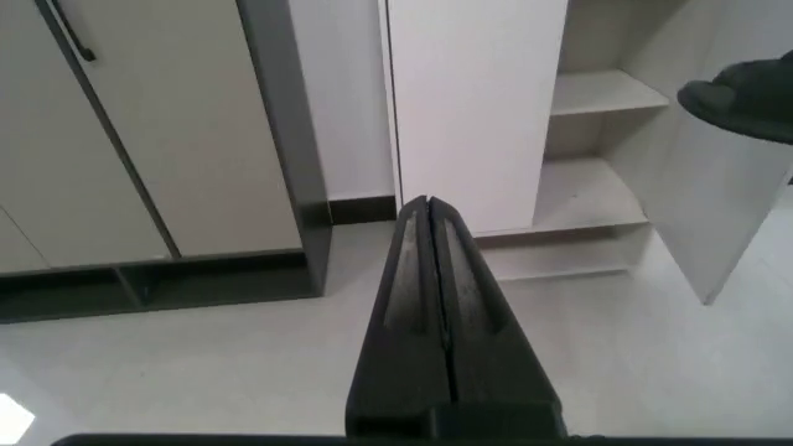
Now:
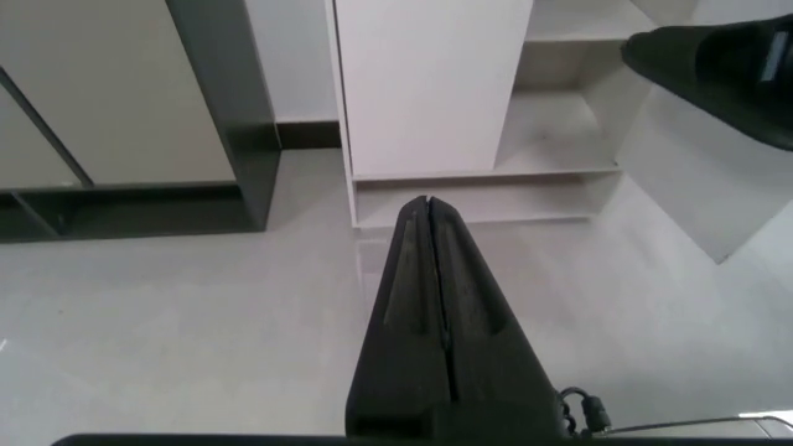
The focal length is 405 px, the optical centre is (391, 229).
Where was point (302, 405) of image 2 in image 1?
out of view
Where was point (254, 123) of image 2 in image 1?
[311, 200]
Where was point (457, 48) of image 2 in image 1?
[494, 124]
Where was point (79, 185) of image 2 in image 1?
[170, 257]
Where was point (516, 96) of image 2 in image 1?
[544, 164]
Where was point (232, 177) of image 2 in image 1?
[299, 245]
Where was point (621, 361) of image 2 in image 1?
[683, 405]
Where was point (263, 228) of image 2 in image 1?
[321, 294]
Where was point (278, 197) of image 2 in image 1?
[333, 265]
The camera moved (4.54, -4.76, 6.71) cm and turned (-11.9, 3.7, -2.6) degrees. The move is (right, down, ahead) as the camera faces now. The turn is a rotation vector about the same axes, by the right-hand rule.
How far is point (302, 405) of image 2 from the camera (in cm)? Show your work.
Same point in image 1: out of view, so can't triangulate
Estimated depth ≈ 58.4 cm
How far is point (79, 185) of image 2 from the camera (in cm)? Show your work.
Same point in image 1: (170, 257)
Lens distortion: small
Corrected for the turn = (170, 257) rotated by (11.9, -3.7, 2.6) degrees = (133, 161)
Parallax in x = 133 - 79 = 54 px
Pixels from centre = 133 - 391 = -258 px
Depth = (focal length × move right - pixels from centre × move ahead) / parallax = (405 × 4.54 - (-258) × 6.71) / 54 = (1838.7 - (-1731.18)) / 54 = 3569.88 / 54 = 66.1 cm
